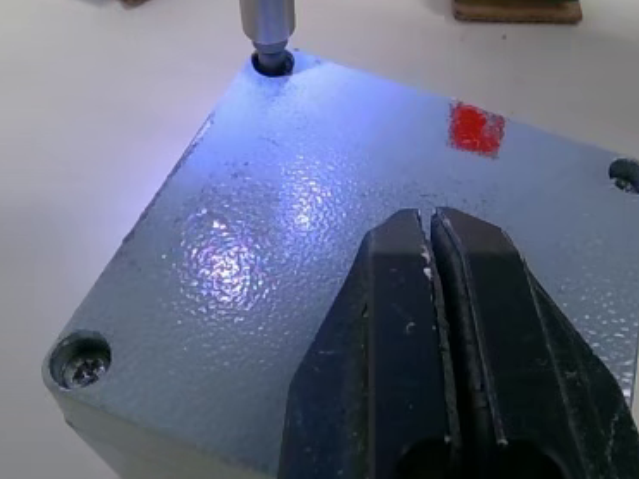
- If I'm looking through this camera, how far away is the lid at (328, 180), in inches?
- That's 4.4 in.
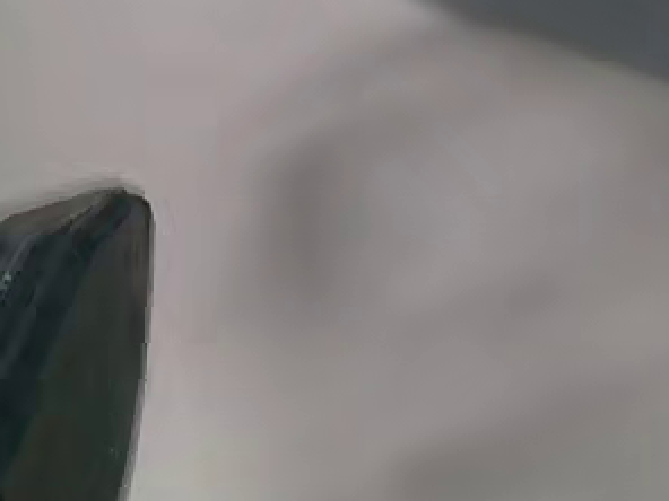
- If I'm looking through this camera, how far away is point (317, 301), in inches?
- That's 5.3 in.
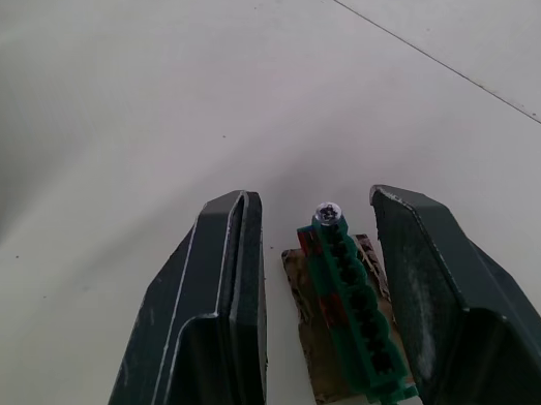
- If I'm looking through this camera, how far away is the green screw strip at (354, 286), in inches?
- That's 4.0 in.
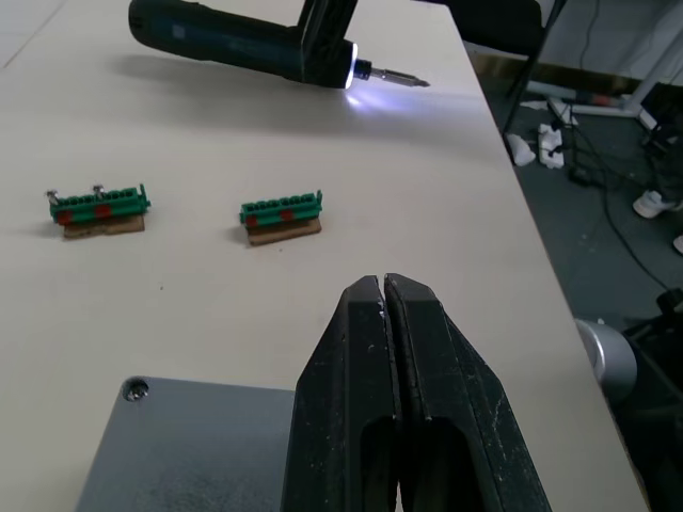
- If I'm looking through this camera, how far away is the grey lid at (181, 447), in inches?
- That's 4.4 in.
